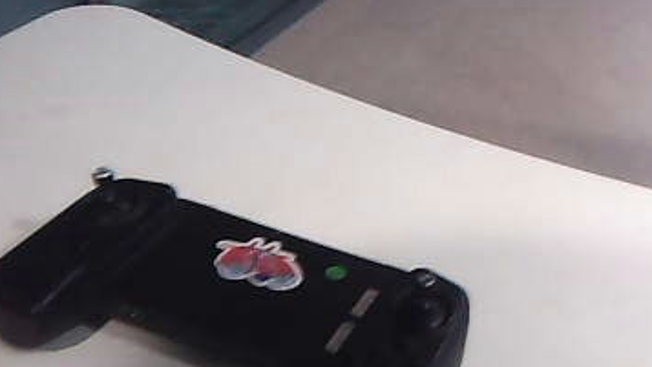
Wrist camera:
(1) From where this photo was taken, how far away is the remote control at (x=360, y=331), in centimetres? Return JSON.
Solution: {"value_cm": 37.5}
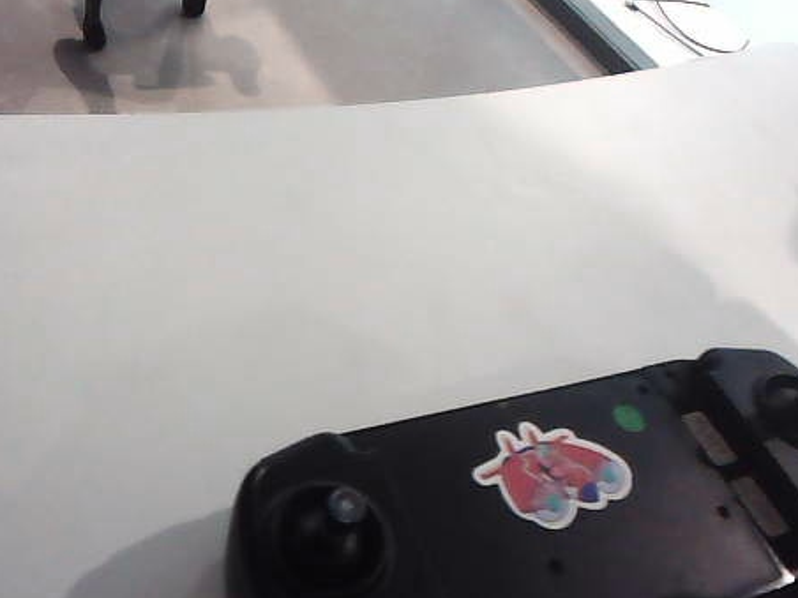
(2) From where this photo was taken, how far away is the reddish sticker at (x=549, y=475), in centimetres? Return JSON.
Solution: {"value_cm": 25.5}
